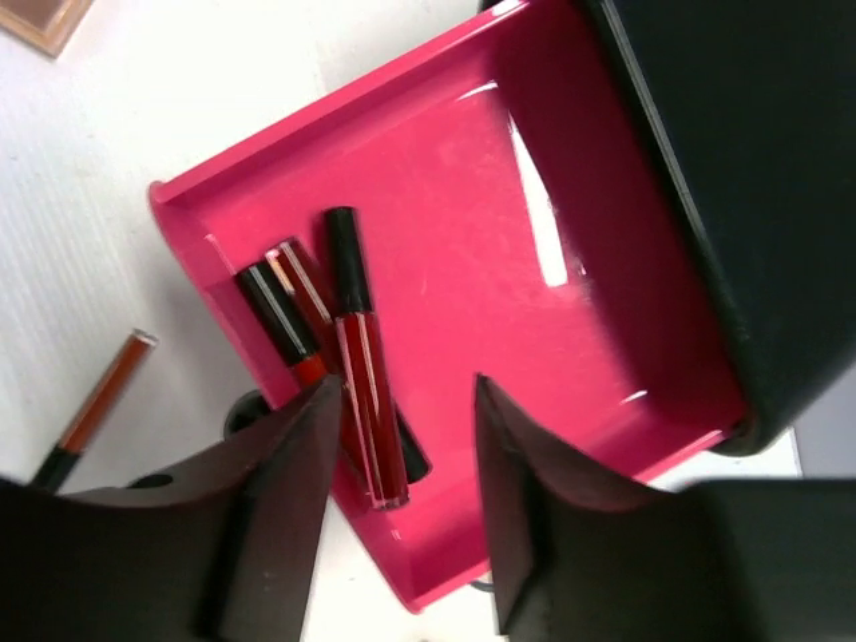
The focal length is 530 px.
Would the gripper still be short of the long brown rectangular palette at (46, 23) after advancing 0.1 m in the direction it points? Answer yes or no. yes
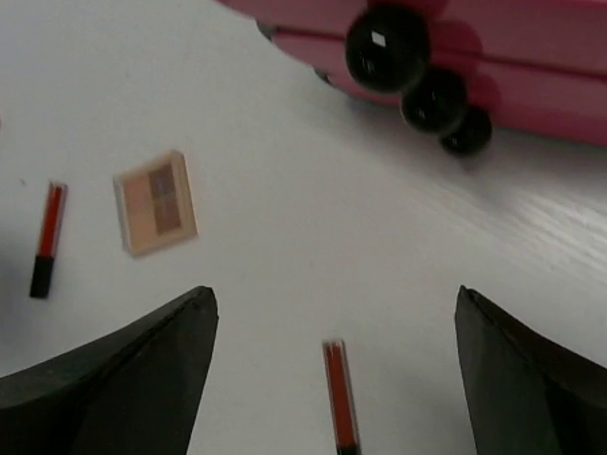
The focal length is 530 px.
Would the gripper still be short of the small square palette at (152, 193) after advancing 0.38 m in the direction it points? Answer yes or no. no
